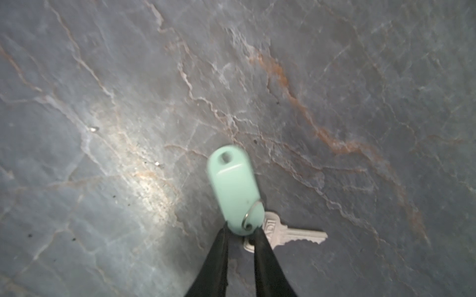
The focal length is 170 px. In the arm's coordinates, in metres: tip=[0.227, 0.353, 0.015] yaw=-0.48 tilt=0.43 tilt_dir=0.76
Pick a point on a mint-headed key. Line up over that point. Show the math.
Mint-headed key: pixel (233, 190)
Where the gripper would land: (238, 234)
Error right in the image ≈ -0.003 m
Error up in the image ≈ 0.028 m
Image right, in the arm's axes = (cos(yaw), sin(yaw)) = (cos(-0.48), sin(-0.48)) = (0.887, -0.462)
Image up, in the arm's axes = (-sin(yaw), cos(yaw)) = (0.462, 0.887)
Move = error right * image right + error up * image up = -0.003 * (0.887, -0.462) + 0.028 * (0.462, 0.887) = (0.010, 0.026) m
Goal = tip + move = (0.227, 0.353) + (0.010, 0.026) = (0.237, 0.379) m
Length of the move = sqrt(0.010^2 + 0.026^2) = 0.028 m
Lined up before the move (within 0.02 m)? 0.028 >= 0.02, so no
